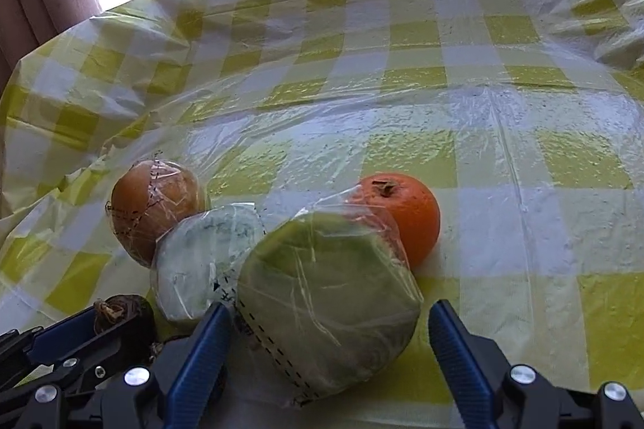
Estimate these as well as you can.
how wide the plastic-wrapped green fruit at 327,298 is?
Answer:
2.1 inches
